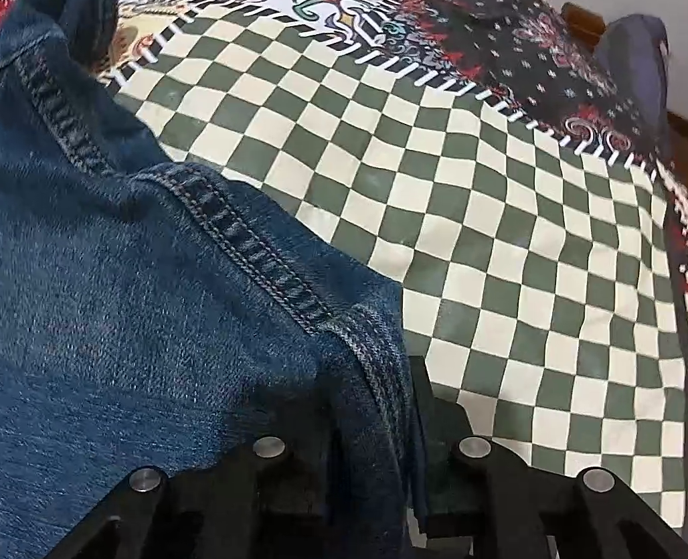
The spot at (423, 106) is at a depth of 17 cm.
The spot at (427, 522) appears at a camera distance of 6 cm.
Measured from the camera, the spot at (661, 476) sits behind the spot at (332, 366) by 2 cm.
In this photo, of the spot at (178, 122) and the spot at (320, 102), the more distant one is the spot at (320, 102).
